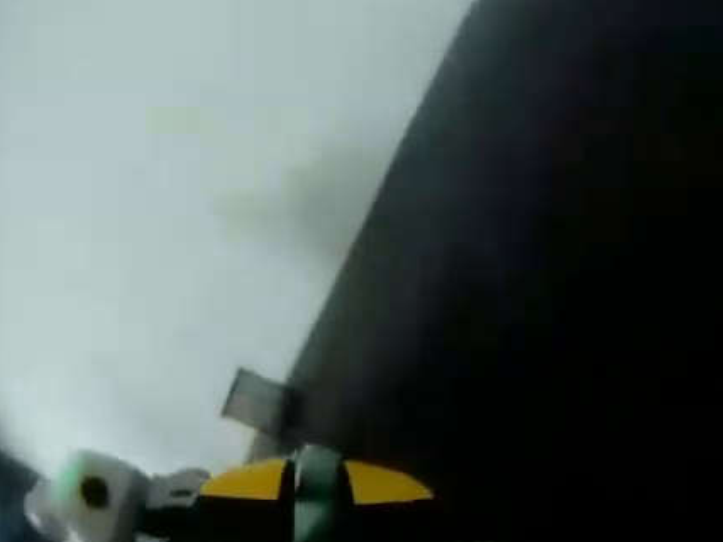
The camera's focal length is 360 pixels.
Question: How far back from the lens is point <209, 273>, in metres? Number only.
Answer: 0.694

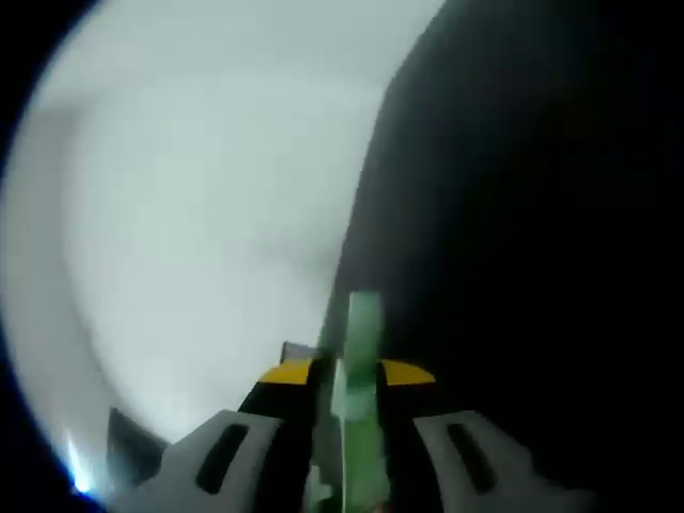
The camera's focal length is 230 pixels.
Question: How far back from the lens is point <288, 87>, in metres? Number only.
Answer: 0.476

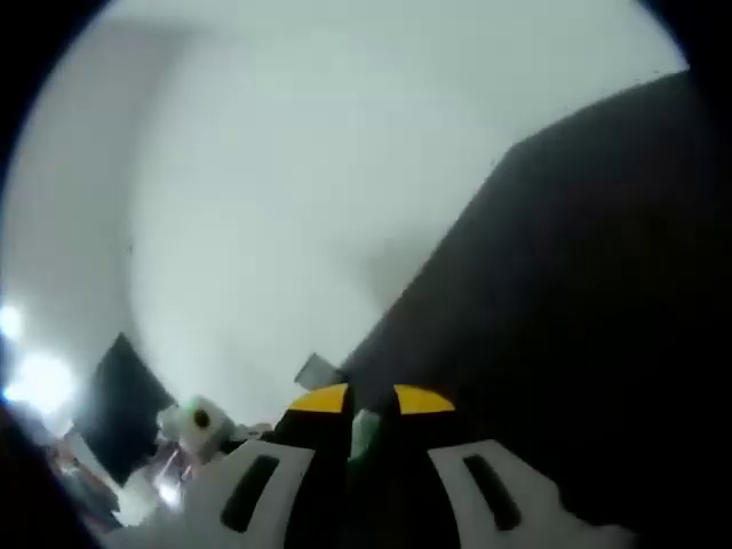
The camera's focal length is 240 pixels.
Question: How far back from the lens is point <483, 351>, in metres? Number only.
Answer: 0.140

